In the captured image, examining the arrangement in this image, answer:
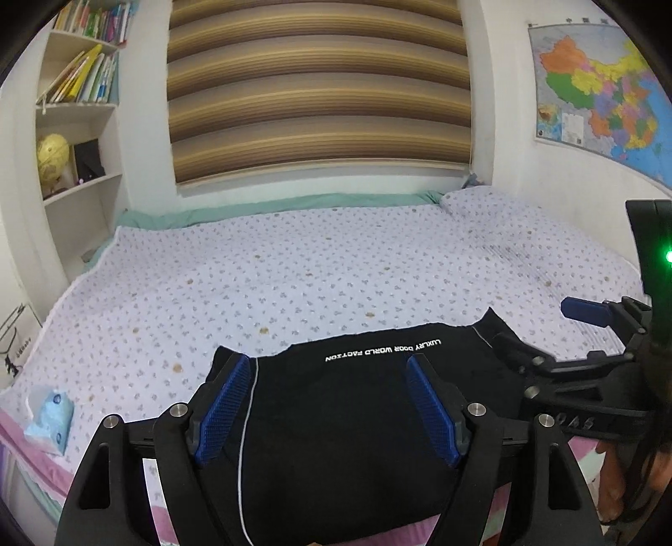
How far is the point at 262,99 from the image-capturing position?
847 millimetres

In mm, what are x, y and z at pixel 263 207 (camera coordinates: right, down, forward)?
(-303, -364, 1129)

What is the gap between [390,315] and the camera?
583mm

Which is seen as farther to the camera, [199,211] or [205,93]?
[199,211]

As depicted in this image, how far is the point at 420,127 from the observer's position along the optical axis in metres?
1.014

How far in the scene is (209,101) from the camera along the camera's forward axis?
798mm

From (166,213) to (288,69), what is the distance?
0.868 meters

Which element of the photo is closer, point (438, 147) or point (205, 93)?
point (205, 93)

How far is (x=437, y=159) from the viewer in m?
1.125

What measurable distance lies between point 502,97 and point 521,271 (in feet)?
2.907

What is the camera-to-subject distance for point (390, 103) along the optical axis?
0.936m

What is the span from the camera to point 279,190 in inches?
44.39

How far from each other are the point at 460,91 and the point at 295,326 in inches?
53.11

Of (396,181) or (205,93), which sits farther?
(396,181)

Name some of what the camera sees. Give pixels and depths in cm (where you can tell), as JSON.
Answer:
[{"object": "bed", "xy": [336, 273]}, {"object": "striped blind", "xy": [319, 92], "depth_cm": 87.2}, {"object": "bookshelf", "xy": [80, 105]}, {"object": "wall map", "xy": [601, 84]}, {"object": "blue packet", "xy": [50, 420]}]

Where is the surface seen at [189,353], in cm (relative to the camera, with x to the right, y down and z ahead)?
(-29.9, 14.2, 48.5)

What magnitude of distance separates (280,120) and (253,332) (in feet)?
2.902

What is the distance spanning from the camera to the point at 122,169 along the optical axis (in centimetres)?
85.5
